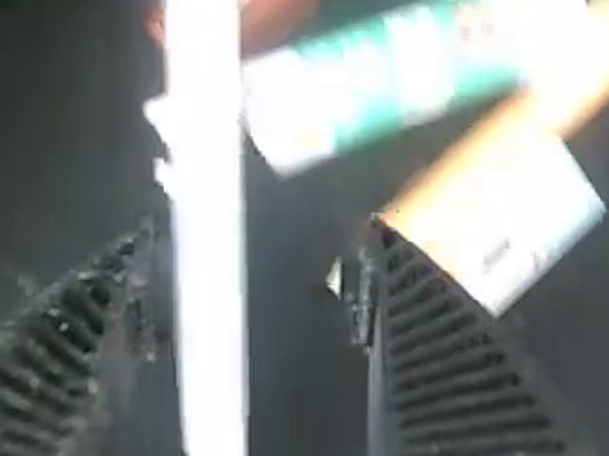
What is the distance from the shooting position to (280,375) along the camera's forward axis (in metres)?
0.196

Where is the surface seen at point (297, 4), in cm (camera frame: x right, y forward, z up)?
(-0.1, 18.1, 5.0)

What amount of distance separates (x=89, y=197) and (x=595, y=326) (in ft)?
0.434

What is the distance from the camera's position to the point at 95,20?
0.561 feet

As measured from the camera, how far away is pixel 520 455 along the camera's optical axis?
0.306 feet

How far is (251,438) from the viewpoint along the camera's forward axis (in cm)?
19.5

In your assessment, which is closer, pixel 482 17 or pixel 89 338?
pixel 89 338

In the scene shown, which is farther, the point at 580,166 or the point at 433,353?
the point at 580,166

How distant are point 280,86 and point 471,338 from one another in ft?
0.271

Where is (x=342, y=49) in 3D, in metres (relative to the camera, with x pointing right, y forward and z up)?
(0.008, 0.177, 0.039)

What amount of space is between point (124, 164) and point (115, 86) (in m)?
0.017

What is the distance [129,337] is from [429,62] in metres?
0.100

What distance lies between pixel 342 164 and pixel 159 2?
5.7cm

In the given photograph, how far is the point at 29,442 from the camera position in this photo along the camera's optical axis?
0.299 feet

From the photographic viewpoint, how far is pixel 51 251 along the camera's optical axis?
6.86 inches

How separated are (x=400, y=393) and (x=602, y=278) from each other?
0.136 m

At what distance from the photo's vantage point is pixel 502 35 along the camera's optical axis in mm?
188

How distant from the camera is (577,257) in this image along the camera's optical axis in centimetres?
21.7

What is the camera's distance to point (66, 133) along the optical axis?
0.565 ft

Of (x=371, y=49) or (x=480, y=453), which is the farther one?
(x=371, y=49)

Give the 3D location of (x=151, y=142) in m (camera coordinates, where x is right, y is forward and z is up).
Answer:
(-0.034, 0.179, 0.019)
